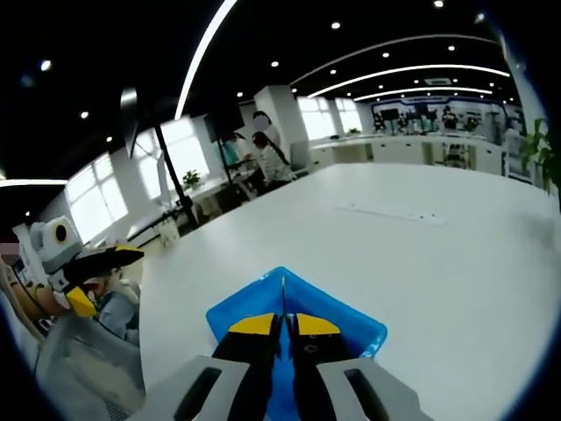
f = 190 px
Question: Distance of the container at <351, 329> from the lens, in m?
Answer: 0.151 m.

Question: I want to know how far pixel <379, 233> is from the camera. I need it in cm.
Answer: 33.1 cm.

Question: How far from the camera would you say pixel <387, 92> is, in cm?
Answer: 408.2 cm.

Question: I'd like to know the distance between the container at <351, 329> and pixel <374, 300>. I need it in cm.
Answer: 7.5 cm.

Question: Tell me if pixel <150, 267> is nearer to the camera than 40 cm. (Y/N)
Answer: N.

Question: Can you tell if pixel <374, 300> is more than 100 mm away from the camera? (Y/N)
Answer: Y.

